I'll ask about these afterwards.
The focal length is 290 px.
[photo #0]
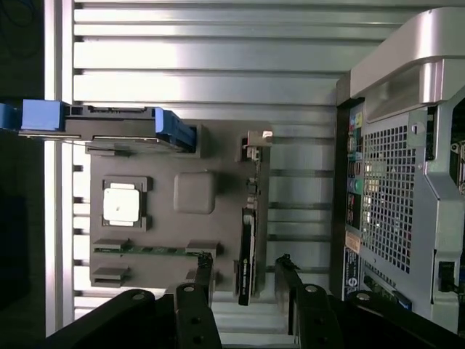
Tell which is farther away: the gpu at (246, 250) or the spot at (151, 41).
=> the spot at (151, 41)
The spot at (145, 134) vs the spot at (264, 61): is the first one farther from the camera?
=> nope
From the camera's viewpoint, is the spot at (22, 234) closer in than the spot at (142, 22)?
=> nope
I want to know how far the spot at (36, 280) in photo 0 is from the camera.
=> 1.26 m
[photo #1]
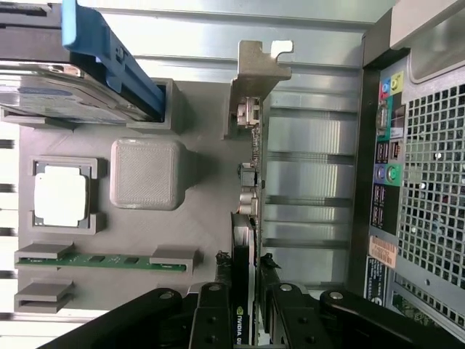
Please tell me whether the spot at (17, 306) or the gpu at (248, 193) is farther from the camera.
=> the spot at (17, 306)
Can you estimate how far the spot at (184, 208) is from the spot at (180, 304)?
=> 0.16 m
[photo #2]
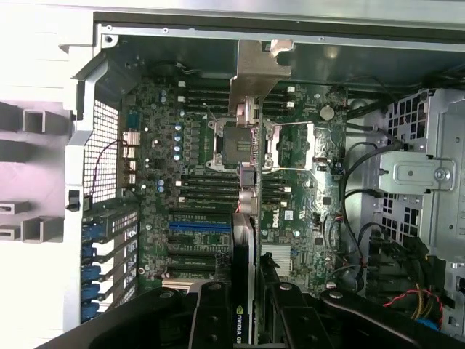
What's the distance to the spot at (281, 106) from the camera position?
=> 0.40 m
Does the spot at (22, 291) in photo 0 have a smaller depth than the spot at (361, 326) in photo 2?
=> nope
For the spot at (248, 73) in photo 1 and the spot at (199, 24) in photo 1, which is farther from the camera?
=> the spot at (199, 24) in photo 1
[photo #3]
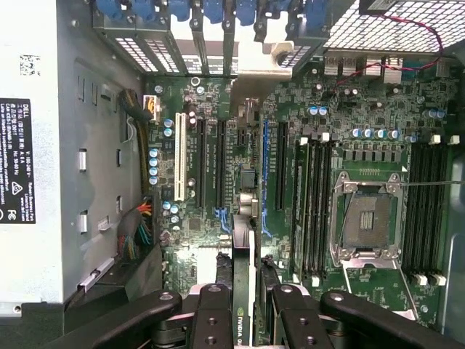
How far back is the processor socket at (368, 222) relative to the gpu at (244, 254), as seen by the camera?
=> 0.17 m
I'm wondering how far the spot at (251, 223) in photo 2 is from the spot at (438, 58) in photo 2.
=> 0.27 m
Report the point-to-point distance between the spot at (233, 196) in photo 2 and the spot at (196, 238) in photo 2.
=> 0.08 m
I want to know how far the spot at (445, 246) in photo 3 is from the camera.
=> 0.31 m
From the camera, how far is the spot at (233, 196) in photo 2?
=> 0.40 m
